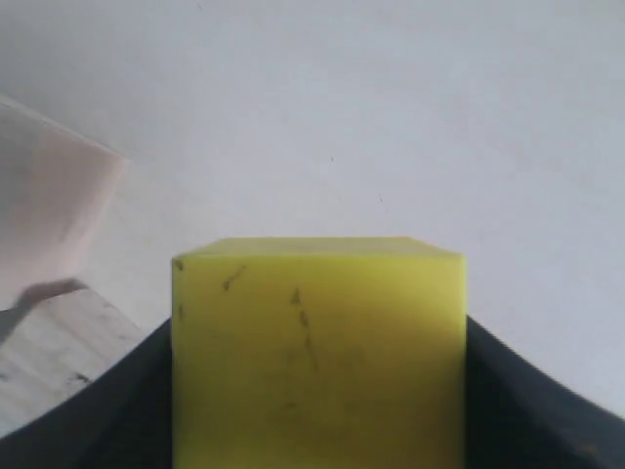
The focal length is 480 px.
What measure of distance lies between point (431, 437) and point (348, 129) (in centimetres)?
19.9

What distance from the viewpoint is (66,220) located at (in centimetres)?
22.1

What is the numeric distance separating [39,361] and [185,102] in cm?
13.8

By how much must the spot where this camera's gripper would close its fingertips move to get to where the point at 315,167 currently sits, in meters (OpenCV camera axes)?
(0.001, -0.059, 0.132)

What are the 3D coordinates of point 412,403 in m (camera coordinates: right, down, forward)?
(0.019, 0.034, 0.089)

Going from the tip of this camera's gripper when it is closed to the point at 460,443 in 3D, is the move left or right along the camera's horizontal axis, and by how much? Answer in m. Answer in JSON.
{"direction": "right", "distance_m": 0.026}

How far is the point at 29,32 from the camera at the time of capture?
0.251 metres

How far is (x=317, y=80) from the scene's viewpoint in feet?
0.825

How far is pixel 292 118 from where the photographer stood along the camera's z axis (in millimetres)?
252

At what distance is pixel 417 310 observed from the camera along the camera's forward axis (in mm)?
90

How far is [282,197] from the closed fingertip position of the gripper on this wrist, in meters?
0.140

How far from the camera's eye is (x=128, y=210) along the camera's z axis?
25.2cm

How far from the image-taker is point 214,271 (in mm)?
88

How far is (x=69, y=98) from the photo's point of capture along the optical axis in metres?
0.252

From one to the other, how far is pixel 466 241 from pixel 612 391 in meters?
0.109

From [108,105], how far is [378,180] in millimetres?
146

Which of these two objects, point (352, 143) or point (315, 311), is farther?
point (352, 143)

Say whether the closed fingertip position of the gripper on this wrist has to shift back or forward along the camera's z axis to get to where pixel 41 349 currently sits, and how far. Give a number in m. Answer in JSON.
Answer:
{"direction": "forward", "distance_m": 0.082}

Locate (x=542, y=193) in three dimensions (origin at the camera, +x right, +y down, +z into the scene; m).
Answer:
(0.120, -0.011, 0.252)

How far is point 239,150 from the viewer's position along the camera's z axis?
25.2cm

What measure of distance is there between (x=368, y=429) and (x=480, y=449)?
0.029 m

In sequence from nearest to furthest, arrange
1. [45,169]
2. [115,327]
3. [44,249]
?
1. [45,169]
2. [44,249]
3. [115,327]

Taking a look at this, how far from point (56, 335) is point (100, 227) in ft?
0.214

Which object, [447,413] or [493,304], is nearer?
[447,413]

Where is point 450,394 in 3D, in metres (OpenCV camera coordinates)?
(0.026, 0.033, 0.090)

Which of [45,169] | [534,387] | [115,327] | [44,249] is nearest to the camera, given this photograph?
[534,387]
